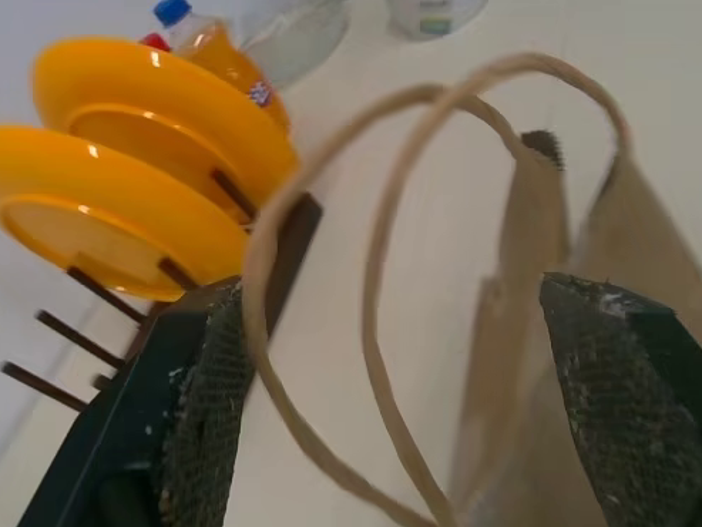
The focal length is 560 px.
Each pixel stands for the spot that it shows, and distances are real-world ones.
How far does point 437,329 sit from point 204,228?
143mm

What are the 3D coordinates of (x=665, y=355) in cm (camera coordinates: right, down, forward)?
(3.9, 1.1, 6.9)

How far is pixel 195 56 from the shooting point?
464mm

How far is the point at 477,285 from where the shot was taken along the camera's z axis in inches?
12.98

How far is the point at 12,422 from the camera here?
18.42 inches

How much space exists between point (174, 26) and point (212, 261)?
9.88 inches

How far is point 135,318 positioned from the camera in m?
0.430

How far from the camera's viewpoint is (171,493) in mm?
63

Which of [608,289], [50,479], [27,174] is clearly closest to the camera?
[50,479]

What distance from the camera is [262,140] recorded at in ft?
1.116

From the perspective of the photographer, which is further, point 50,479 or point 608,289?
point 608,289

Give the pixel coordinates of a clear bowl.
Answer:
(302, 26)

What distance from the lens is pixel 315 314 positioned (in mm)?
384

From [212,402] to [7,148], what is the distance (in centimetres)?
25.9

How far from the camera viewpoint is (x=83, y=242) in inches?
13.45

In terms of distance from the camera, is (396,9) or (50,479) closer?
(50,479)

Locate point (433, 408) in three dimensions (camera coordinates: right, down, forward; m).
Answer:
(0.043, 0.076, 0.298)

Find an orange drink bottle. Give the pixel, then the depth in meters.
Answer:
(217, 47), 0.473 meters

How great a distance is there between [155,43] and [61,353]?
28.1 centimetres
